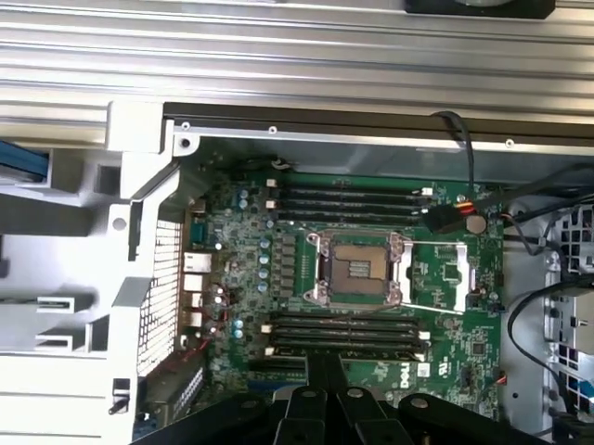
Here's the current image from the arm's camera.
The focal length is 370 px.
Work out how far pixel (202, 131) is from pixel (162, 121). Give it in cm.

about 2.4 centimeters

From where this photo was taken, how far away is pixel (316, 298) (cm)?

about 35.4 centimeters

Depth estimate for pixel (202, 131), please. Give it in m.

about 0.209 meters

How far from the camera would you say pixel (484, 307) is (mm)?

about 359 millimeters

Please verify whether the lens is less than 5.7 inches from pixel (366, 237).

no

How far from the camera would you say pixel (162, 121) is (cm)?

about 20.9 centimeters

